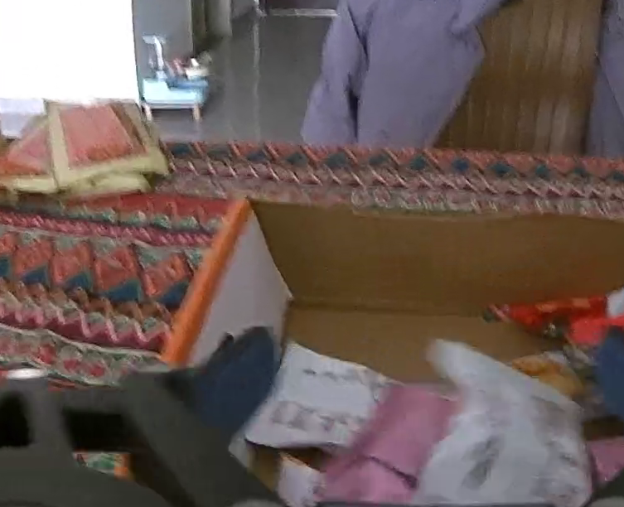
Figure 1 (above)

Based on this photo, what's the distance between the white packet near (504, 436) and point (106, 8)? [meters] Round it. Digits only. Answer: 2.69
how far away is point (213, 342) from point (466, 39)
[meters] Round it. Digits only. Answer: 0.88
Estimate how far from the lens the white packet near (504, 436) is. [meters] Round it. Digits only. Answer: 0.21
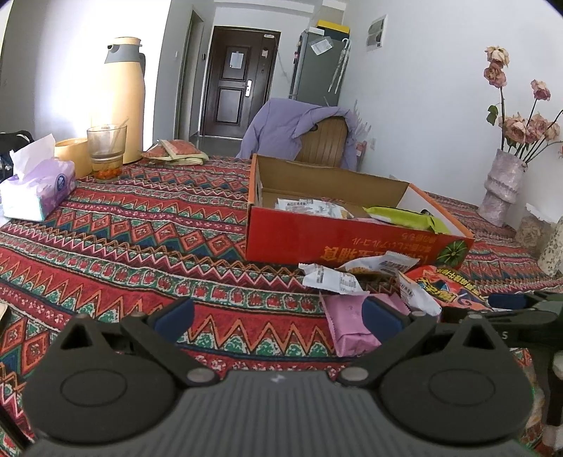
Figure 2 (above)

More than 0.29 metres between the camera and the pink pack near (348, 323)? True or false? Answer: false
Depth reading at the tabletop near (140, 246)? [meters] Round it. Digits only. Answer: 0.28
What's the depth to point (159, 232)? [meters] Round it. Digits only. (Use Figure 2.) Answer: 0.31
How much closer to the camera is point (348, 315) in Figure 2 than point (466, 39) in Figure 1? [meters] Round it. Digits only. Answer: 0.76
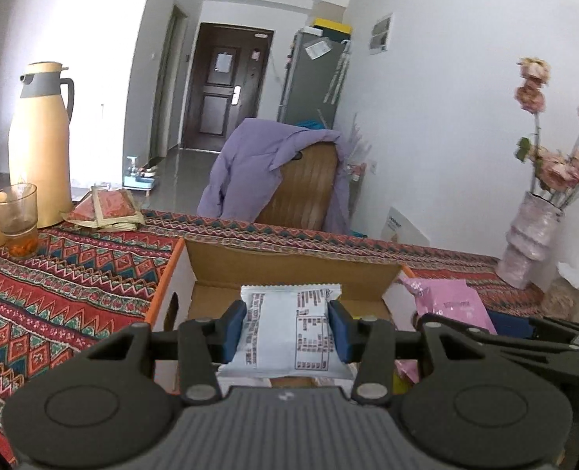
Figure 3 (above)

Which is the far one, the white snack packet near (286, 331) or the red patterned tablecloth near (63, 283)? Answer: red patterned tablecloth
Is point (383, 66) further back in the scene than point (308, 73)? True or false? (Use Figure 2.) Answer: false
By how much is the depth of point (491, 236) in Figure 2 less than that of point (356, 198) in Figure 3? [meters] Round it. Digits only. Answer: 1.55
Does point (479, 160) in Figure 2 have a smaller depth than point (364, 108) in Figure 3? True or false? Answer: true
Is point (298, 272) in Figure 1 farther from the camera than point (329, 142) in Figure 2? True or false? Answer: false
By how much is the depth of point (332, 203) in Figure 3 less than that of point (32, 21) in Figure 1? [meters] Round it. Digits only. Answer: 1.32
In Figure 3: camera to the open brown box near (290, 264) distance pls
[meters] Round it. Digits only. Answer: 0.40
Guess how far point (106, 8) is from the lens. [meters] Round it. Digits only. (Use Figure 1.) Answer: 2.45
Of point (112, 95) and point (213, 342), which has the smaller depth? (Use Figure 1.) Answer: point (213, 342)
